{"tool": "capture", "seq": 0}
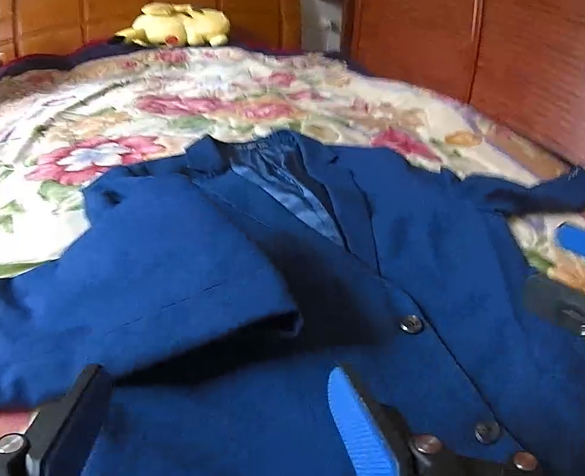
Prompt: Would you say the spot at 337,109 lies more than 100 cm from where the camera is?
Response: no

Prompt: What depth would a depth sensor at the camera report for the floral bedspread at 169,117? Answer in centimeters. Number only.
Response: 63.6

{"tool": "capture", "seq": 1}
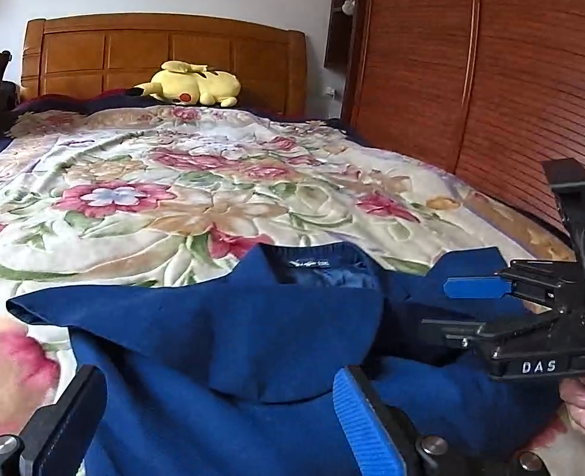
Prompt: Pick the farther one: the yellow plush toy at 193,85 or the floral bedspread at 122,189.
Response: yellow plush toy

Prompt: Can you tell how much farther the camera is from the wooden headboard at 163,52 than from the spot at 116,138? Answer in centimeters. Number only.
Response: 54.2

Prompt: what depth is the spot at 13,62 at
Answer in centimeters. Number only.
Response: 122.0

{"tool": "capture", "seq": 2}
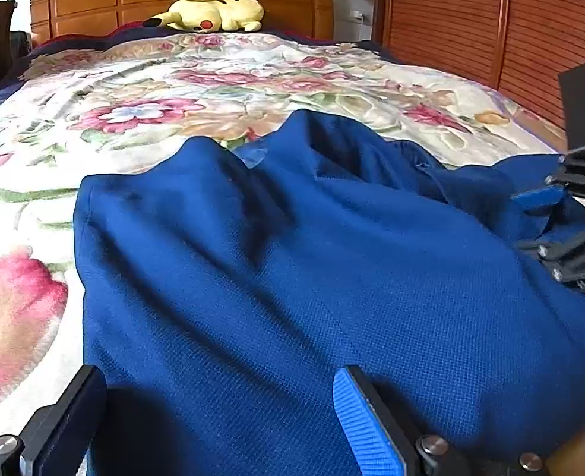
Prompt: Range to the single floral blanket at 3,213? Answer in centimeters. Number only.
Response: 24.5

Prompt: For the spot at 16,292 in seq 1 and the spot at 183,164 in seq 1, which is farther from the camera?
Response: spot at 183,164 in seq 1

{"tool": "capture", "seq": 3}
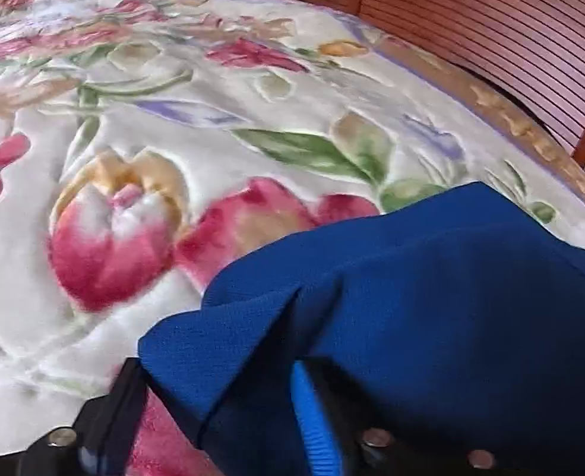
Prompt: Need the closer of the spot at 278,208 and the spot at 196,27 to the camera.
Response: spot at 278,208

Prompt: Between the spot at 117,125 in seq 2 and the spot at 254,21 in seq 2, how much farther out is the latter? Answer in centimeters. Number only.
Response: 89.4

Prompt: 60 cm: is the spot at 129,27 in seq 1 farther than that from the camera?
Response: yes

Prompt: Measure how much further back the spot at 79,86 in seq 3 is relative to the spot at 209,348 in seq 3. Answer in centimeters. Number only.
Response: 19.2

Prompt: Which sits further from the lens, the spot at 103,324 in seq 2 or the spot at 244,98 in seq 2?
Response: spot at 244,98 in seq 2

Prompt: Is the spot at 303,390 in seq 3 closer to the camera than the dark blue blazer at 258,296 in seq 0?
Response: yes

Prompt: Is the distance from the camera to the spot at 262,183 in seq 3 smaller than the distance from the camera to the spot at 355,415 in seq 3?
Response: no

